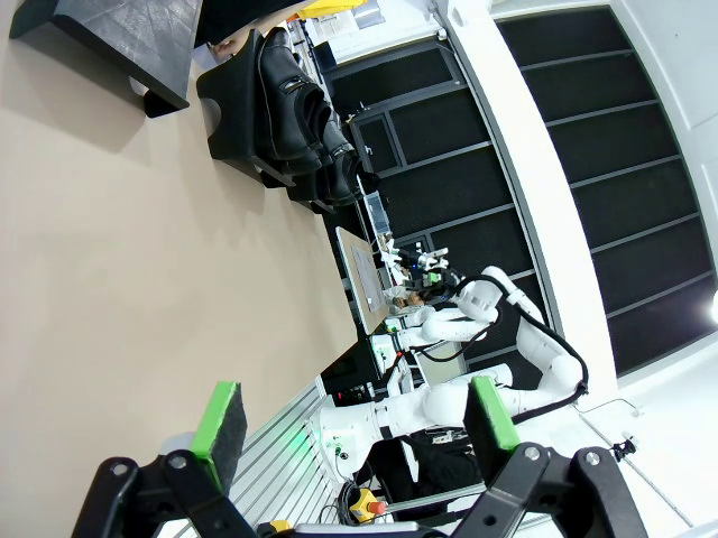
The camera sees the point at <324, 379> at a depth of 211.2 centimeters.
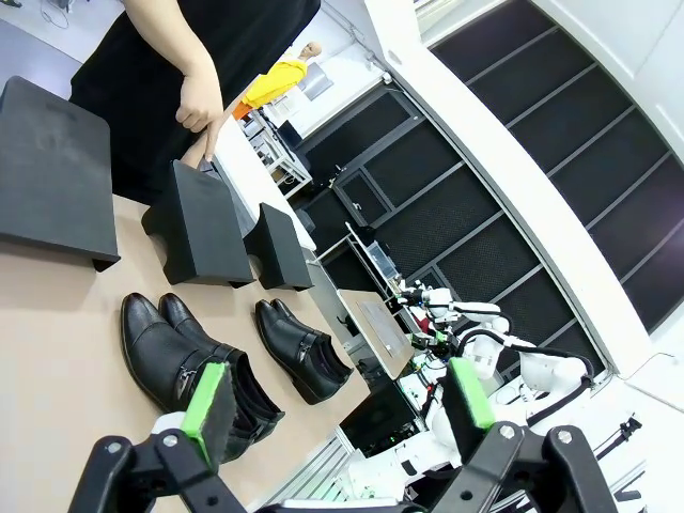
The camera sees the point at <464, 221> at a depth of 461.8 centimeters.
